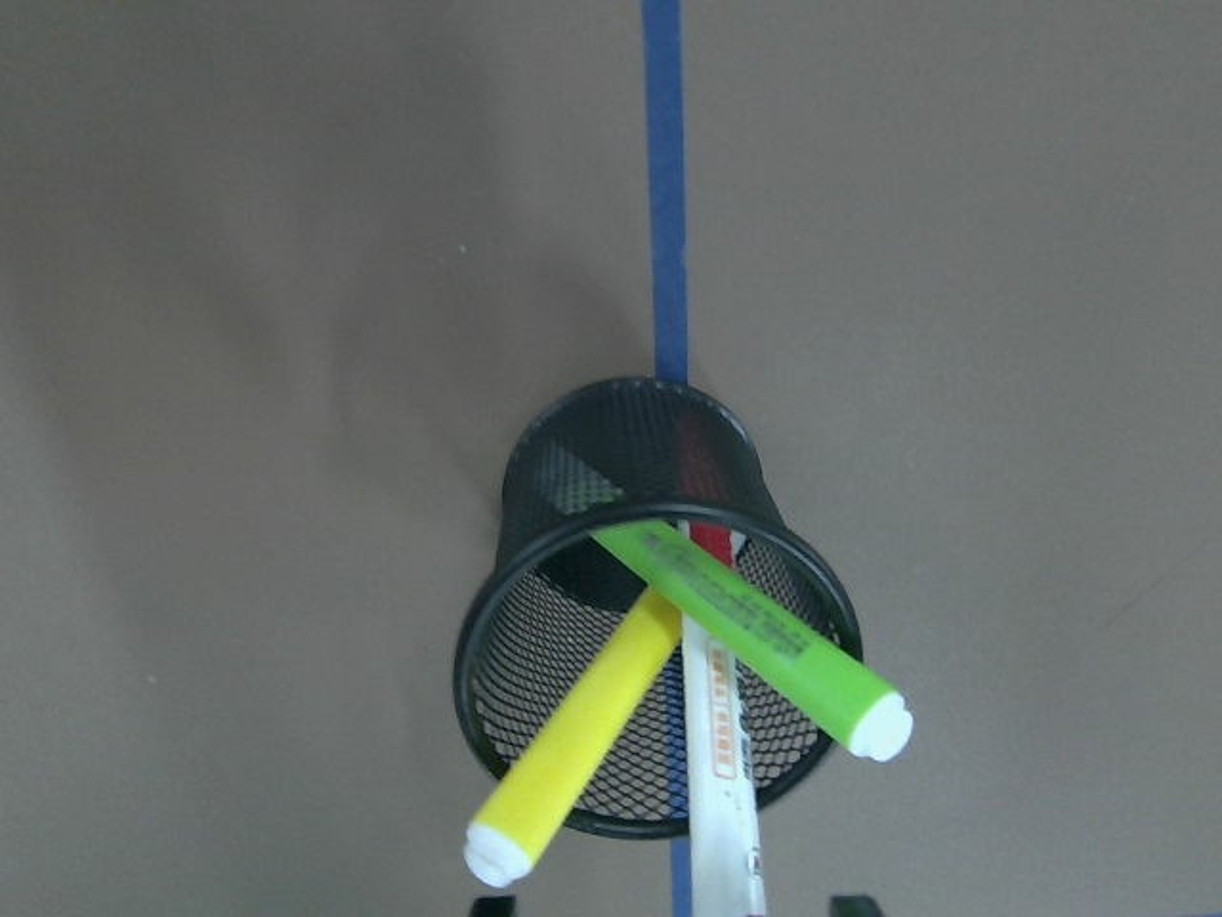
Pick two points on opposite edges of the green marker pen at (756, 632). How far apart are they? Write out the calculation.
Real size ~ 1.4 cm
Edges: (738, 656), (778, 605)
Size in the image = sqrt((778 - 738)**2 + (656 - 605)**2) = 65 px
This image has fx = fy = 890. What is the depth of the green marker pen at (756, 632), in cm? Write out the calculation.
Distance from the camera = focal length * real size / size in the image = 890 * 1.4 / 65 = 19.2 cm
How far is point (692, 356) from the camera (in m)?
0.26
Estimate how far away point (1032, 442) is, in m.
0.28
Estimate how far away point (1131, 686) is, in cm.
31.7
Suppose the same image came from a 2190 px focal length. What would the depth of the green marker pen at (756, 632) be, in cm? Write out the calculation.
Distance from the camera = focal length * real size / size in the image = 2190 * 1.4 / 65 = 47.2 cm
